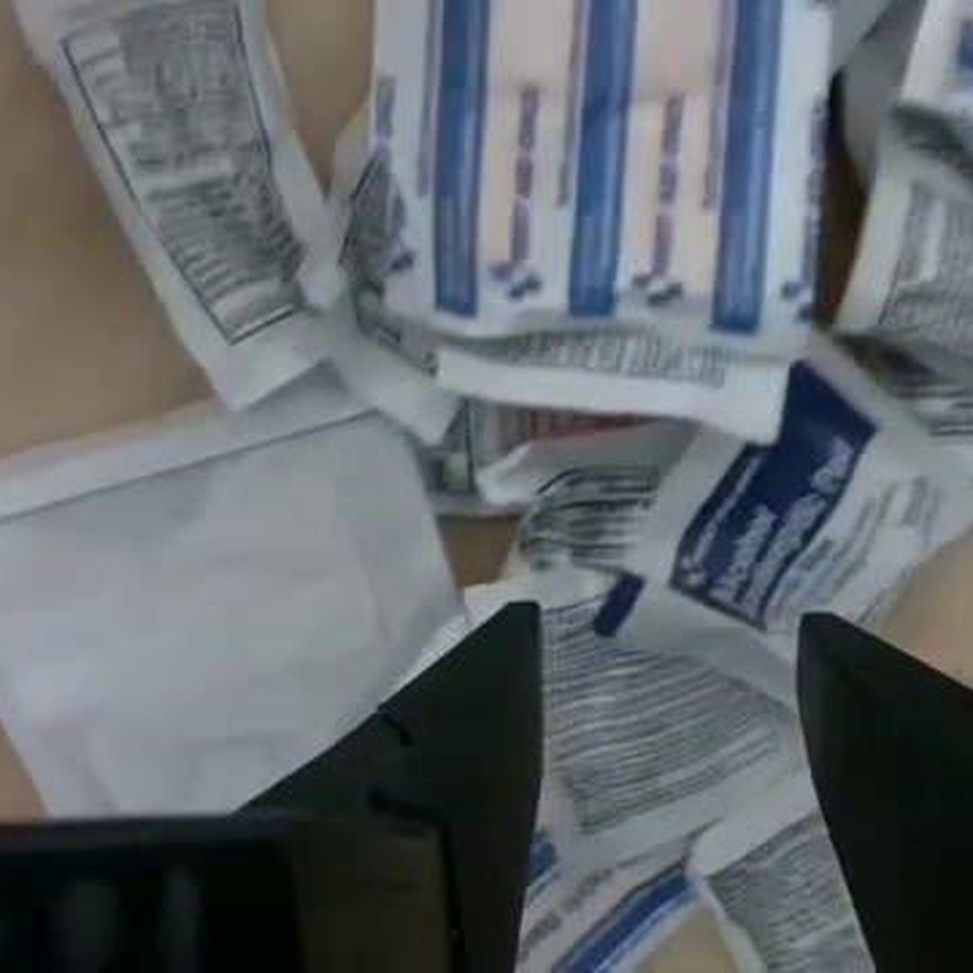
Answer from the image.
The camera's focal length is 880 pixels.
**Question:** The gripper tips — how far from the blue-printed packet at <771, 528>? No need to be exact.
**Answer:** 0.03 metres

